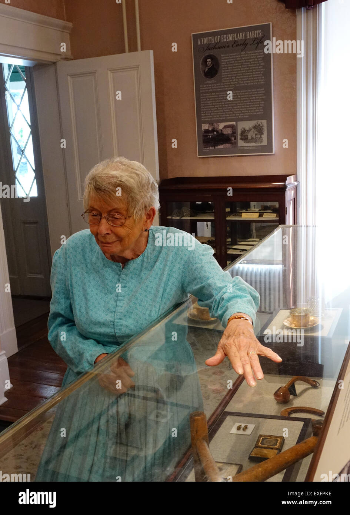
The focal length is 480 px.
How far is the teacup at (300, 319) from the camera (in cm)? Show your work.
Opposite edges: (290, 317), (310, 317)
Actual size ≈ 6.3 cm
Size in pixels = 310 − 290 = 20 px
Distance = focal length × actual size ÷ size in pixels = 480 × 6.3 ÷ 20 = 151.2 cm
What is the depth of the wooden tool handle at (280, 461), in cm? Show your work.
Opposite edges: (232, 481), (317, 438)
Actual size ≈ 16.8 cm
Size in pixels = √((317 − 232)² + (481 − 438)²) = 95 px
Distance = focal length × actual size ÷ size in pixels = 480 × 16.8 ÷ 95 = 84.9 cm
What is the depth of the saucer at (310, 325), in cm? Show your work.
Opposite edges: (283, 324), (319, 322)
Actual size ≈ 11.2 cm
Size in pixels = √((319 − 283)² + (324 − 322)²) = 36 px
Distance = focal length × actual size ÷ size in pixels = 480 × 11.2 ÷ 36 = 149.3 cm
